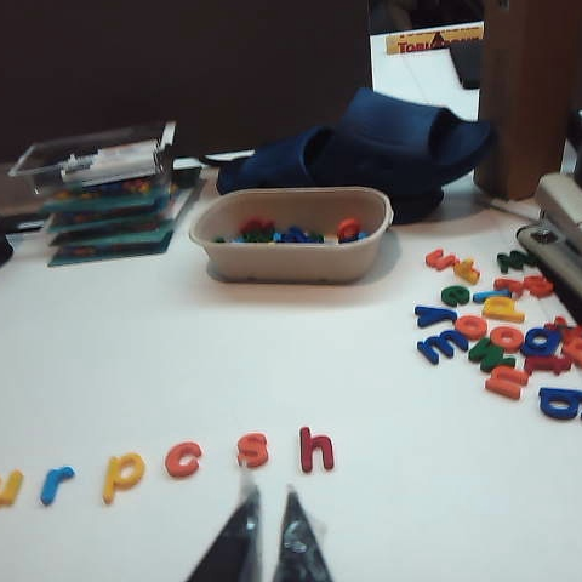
Operator: I'm aiming for the stapler at <572, 239>: left or right from here?
Robot: Right, judging by the image.
Operator: How far is it, along the gripper's heading, from the fingertips to the stapler at <572, 239>?
Robot: The stapler at <572, 239> is 35.0 cm ahead.
